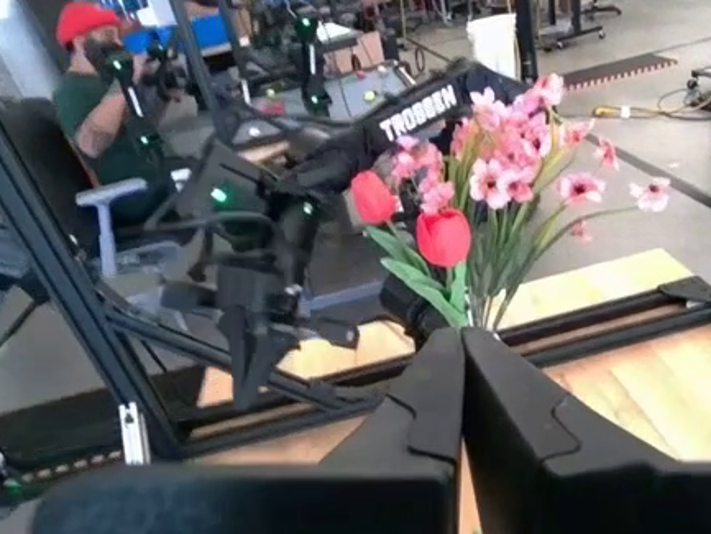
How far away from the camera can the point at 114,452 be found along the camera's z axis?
0.732 metres

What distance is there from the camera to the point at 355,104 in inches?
77.99

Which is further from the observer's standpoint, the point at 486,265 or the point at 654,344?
the point at 654,344

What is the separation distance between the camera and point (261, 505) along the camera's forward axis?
0.035 m

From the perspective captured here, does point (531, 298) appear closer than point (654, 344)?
No

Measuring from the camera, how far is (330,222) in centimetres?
55.8

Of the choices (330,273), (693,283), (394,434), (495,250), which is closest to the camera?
(394,434)

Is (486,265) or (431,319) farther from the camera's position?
(431,319)

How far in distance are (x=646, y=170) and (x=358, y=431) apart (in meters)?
3.206

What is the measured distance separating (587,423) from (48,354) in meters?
3.131

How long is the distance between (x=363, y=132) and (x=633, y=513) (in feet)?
1.620

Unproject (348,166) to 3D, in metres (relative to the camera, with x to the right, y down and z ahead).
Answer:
(-0.005, -0.094, 0.504)

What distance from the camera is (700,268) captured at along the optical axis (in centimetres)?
198.8

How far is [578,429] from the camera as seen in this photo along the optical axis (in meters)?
0.062

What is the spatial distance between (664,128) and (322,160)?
3394 mm

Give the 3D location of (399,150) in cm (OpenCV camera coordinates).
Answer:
(4.4, -11.3, 51.3)

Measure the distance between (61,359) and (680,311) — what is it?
9.064 feet

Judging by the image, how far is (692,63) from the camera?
3.867 m

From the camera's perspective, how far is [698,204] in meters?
2.376

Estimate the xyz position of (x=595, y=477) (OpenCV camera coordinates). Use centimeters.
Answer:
(2.2, 1.9, 4.7)

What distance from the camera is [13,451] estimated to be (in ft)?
2.419

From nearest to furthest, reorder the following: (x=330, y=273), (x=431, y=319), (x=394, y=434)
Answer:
(x=394, y=434) → (x=431, y=319) → (x=330, y=273)

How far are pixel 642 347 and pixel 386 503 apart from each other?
2.424ft
